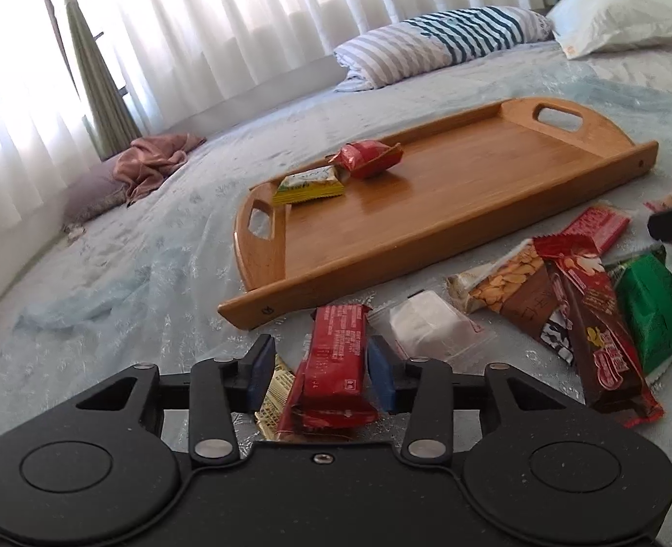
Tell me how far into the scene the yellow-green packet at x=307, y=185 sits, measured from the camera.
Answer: The yellow-green packet at x=307, y=185 lies at roughly 369 mm from the camera.
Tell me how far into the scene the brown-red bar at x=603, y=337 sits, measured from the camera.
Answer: The brown-red bar at x=603, y=337 lies at roughly 114 mm from the camera.
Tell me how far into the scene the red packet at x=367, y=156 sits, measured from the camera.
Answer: The red packet at x=367, y=156 lies at roughly 353 mm from the camera.
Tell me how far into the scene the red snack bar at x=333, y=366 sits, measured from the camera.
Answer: The red snack bar at x=333, y=366 lies at roughly 139 mm from the camera.
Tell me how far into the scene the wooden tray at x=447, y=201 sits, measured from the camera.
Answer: The wooden tray at x=447, y=201 lies at roughly 283 mm from the camera.
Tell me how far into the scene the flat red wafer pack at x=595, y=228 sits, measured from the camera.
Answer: The flat red wafer pack at x=595, y=228 lies at roughly 188 mm from the camera.
